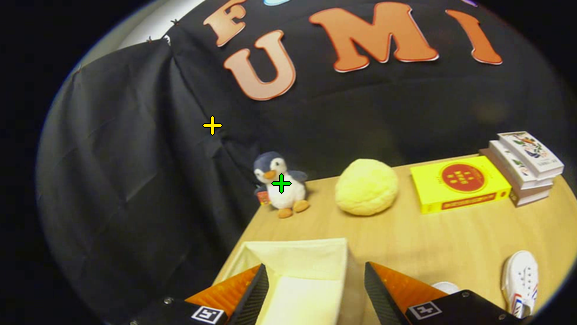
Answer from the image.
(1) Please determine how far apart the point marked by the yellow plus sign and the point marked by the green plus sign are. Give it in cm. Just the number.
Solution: 60
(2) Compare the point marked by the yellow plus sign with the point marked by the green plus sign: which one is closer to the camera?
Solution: point marked by the green plus sign
